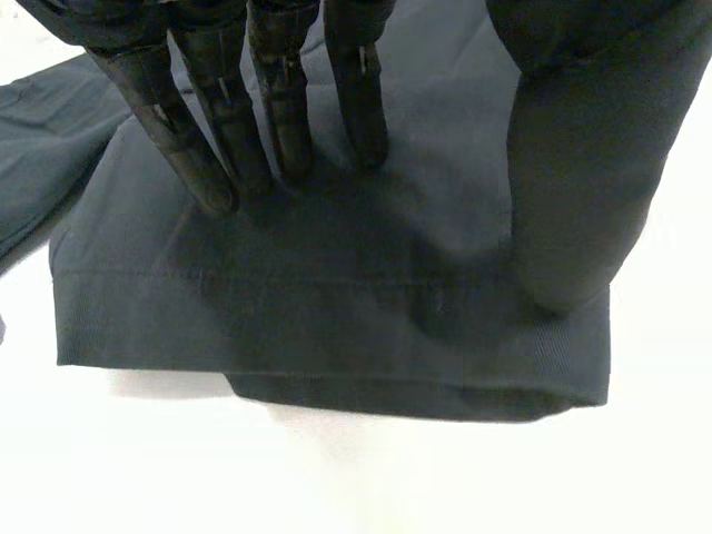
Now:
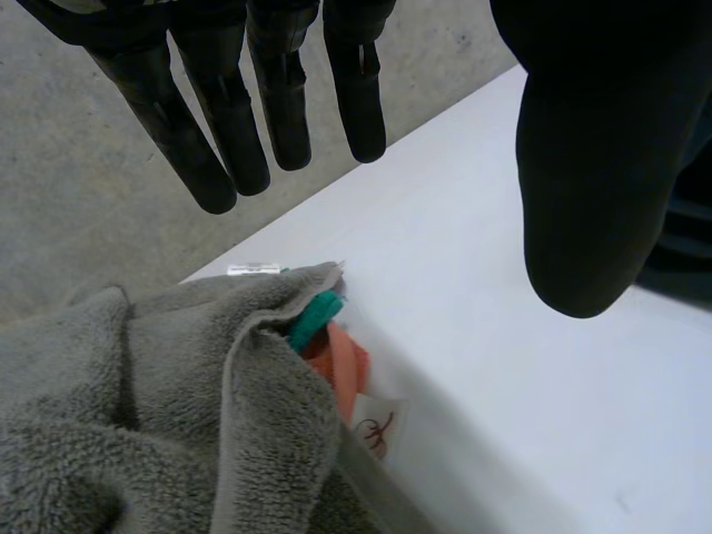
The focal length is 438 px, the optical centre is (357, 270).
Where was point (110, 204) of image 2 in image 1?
out of view
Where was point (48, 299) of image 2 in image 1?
out of view
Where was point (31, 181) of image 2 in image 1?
out of view
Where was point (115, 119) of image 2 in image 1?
out of view
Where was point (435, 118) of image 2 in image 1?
out of view
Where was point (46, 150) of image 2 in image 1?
out of view
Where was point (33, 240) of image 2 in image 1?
out of view
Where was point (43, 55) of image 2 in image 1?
out of view
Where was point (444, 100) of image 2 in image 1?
out of view
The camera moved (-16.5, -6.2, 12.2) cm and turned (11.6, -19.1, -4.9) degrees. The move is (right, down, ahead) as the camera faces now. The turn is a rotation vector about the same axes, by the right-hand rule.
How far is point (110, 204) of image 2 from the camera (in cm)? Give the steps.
Match in image 1: out of view, so can't triangulate
Estimated depth ≈ 53.3 cm
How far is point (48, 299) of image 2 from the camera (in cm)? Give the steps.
Match in image 1: out of view, so can't triangulate
Estimated depth ≈ 54.1 cm
